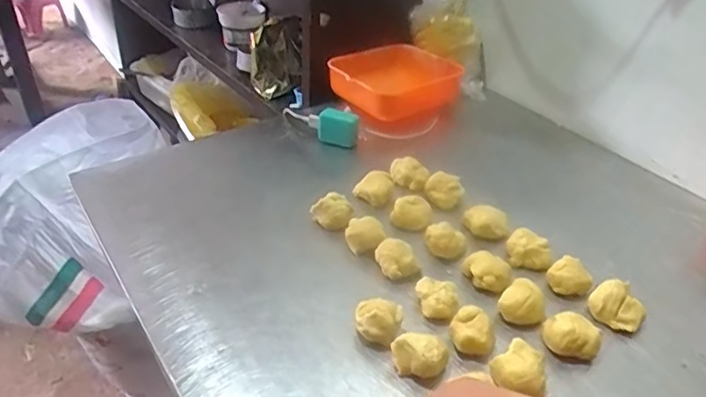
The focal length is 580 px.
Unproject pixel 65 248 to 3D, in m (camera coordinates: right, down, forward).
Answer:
(-0.372, 0.064, 0.747)

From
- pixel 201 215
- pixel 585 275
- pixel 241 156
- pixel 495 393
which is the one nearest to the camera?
pixel 495 393

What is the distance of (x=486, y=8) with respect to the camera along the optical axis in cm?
84.9

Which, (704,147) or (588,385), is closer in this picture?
(588,385)

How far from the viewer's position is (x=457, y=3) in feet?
2.693

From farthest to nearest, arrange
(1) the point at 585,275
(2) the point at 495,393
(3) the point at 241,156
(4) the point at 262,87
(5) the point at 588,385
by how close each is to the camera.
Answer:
1. (4) the point at 262,87
2. (3) the point at 241,156
3. (1) the point at 585,275
4. (5) the point at 588,385
5. (2) the point at 495,393

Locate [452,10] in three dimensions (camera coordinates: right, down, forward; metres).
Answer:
(0.142, -0.266, 0.820)

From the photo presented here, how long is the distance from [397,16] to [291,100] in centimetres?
23.8

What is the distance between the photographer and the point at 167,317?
1.599 ft

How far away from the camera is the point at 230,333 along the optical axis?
471mm

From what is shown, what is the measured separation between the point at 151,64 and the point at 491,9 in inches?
36.48

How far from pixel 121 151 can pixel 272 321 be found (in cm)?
42.4

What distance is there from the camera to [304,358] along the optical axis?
0.455 metres

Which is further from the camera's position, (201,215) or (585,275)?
(201,215)

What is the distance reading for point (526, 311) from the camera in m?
0.483

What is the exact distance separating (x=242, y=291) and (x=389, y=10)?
0.500m

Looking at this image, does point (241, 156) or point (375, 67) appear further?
point (375, 67)

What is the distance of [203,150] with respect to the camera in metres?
0.696

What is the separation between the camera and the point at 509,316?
0.488 meters

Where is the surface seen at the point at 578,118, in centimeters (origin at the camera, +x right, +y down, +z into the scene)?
(29.5, -10.5, 75.6)

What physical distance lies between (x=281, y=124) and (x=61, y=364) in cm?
95.2

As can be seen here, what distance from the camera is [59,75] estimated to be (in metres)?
2.496

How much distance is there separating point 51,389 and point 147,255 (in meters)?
0.946
